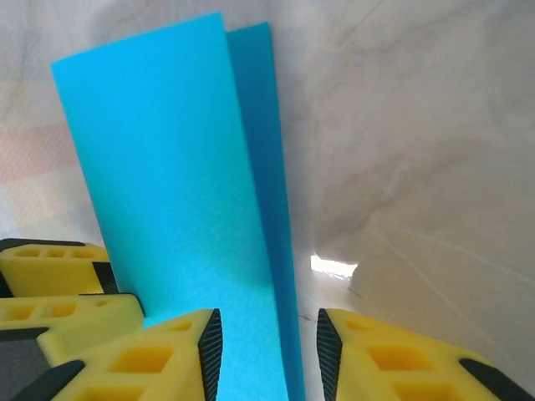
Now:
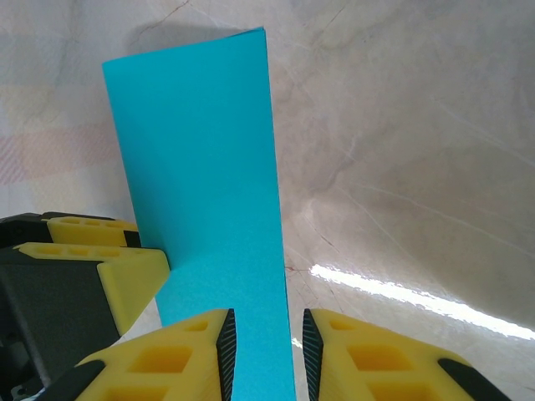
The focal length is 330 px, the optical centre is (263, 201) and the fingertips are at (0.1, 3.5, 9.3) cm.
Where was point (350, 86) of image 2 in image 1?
[395, 102]
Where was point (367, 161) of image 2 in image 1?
[413, 201]
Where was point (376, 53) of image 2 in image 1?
[436, 59]
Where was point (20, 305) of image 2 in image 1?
out of view
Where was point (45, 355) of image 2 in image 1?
out of view
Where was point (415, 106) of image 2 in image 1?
[487, 134]
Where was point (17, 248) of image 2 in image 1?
out of view
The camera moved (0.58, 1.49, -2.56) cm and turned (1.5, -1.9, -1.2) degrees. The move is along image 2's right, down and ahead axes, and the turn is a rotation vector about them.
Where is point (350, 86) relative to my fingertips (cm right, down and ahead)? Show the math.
In image 1: (395, 102)
Lens distortion: small
Without the rotation = (395, 102) rotated by (-1.5, 1.9, 1.2) degrees = (409, 113)
Shift in x = 409 - 350 = 59 px
Pixels from centre = 409 - 263 = 146 px
Depth = (focal length · move right - pixels from centre · move ahead) / shift = (330 · 0.58 - 146 · (-2.56)) / 59 = (191.4 - (-373.76)) / 59 = 565.16 / 59 = 9.6 cm
Right of the camera = (x - centre x) · depth / focal length = (350 - 263) · 9.6 / 330 = 2.5 cm
Down from the camera = (y - centre y) · depth / focal length = (86 - 201) · 9.6 / 330 = -3.3 cm
From the fingertips = (right, down, depth) - fingertips = (2.5, -3.3, 9.6) - (0.1, 3.5, 9.3) = (2.4, -6.8, 0.3) cm
Would the fingertips close on that exact spot? no
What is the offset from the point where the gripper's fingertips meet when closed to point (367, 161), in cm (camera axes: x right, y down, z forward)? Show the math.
In image 1: (413, 201)
Lens distortion: small
Without the rotation = (413, 201) rotated by (-1.5, 1.9, 1.2) degrees = (426, 213)
Shift in x = 426 - 367 = 59 px
Pixels from centre = 426 - 263 = 163 px
Depth = (focal length · move right - pixels from centre · move ahead) / shift = (330 · 0.58 - 163 · (-2.56)) / 59 = (191.4 - (-417.28)) / 59 = 608.68 / 59 = 10.3 cm
Right of the camera = (x - centre x) · depth / focal length = (367 - 263) · 10.3 / 330 = 3.2 cm
Down from the camera = (y - centre y) · depth / focal length = (161 - 201) · 10.3 / 330 = -1.2 cm
From the fingertips = (right, down, depth) - fingertips = (3.2, -1.2, 10.3) - (0.1, 3.5, 9.3) = (3.1, -4.7, 1.0) cm
Would the fingertips close on that exact spot? no
